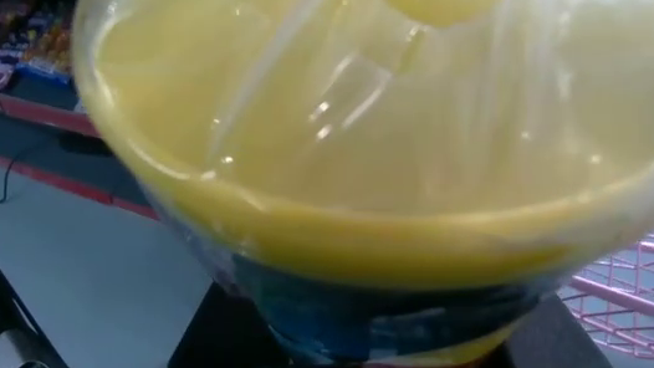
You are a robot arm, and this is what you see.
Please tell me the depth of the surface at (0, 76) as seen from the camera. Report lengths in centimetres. I'd say 86.5cm.
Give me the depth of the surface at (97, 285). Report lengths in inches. That's 47.3in.
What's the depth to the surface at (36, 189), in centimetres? Approximately 140.6cm.
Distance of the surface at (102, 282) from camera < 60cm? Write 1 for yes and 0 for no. 0
